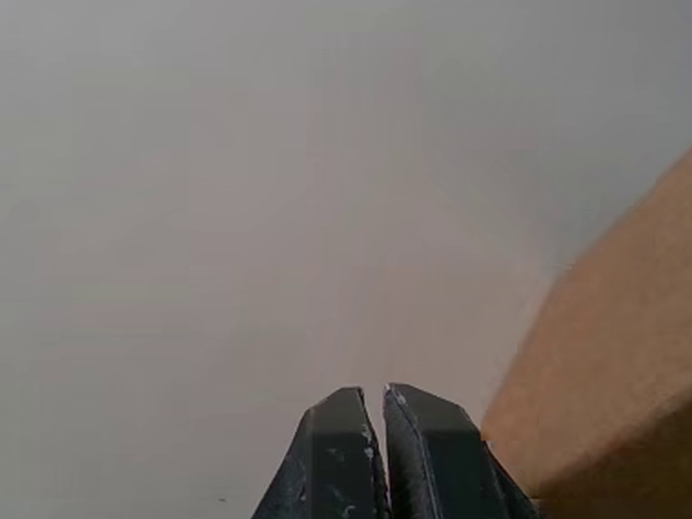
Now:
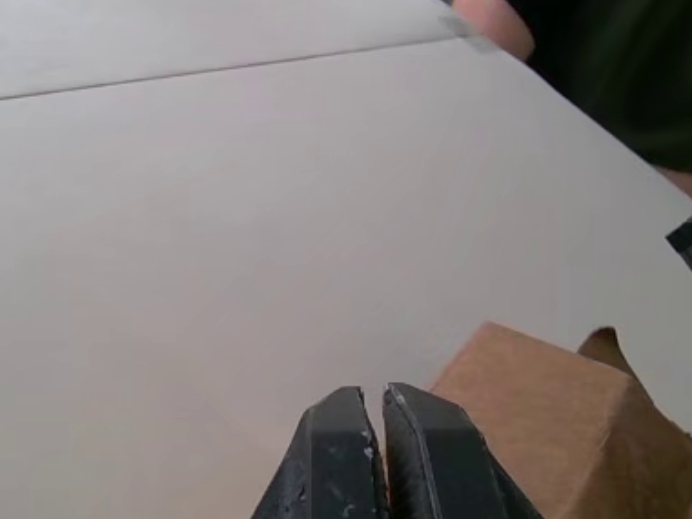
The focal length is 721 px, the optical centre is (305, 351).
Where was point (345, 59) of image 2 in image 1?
out of view
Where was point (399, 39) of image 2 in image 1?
out of view
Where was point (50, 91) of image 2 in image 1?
out of view
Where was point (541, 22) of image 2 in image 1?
out of view
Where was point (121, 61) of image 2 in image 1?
out of view
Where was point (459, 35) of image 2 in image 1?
out of view
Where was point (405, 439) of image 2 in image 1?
on the gripper
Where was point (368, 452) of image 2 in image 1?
on the gripper
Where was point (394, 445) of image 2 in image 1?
on the gripper
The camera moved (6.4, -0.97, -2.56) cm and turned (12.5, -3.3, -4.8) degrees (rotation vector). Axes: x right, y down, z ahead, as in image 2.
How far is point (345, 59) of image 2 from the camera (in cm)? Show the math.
In image 1: out of view, so can't triangulate
Estimated depth ≈ 38.8 cm
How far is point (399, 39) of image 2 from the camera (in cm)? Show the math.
In image 1: out of view, so can't triangulate
Estimated depth ≈ 44.8 cm
